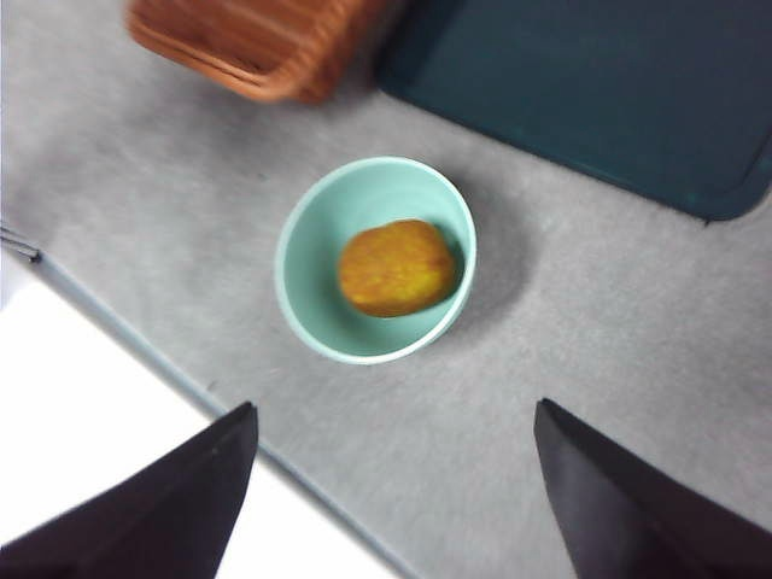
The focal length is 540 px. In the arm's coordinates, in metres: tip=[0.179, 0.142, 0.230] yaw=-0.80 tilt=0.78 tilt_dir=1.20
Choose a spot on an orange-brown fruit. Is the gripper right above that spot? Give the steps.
Orange-brown fruit: pixel (395, 265)
Spot straight below the gripper: (530, 451)
Offset right in the image ≈ -0.063 m
Offset up in the image ≈ 0.100 m
Image right, in the arm's axes = (cos(yaw), sin(yaw)) = (cos(-0.80), sin(-0.80)) = (0.697, -0.717)
Image up, in the arm's axes = (-sin(yaw), cos(yaw)) = (0.717, 0.697)
Move = offset right × image right + offset up × image up = -0.063 × (0.697, -0.717) + 0.100 × (0.717, 0.697) = (0.028, 0.115) m
New position = tip + move = (0.179, 0.142) + (0.028, 0.115) = (0.207, 0.257) m
Distance to move = √(0.028² + 0.115²) = 0.118 m
Lined up (within 0.02 m)? 0.118 ≥ 0.02, so no
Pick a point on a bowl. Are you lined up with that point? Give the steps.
Bowl: pixel (374, 192)
Spot straight below the gripper: (530, 451)
Offset right in the image ≈ -0.080 m
Offset up in the image ≈ 0.154 m
Image right, in the arm's axes = (cos(yaw), sin(yaw)) = (cos(-0.80), sin(-0.80)) = (0.697, -0.717)
Image up, in the arm's axes = (-sin(yaw), cos(yaw)) = (0.717, 0.697)
Move = offset right × image right + offset up × image up = -0.080 × (0.697, -0.717) + 0.154 × (0.717, 0.697) = (0.055, 0.165) m
New position = tip + move = (0.179, 0.142) + (0.055, 0.165) = (0.234, 0.307) m
Distance to move = √(0.055² + 0.165²) = 0.174 m
Lined up (within 0.02 m)? 0.174 ≥ 0.02, so no
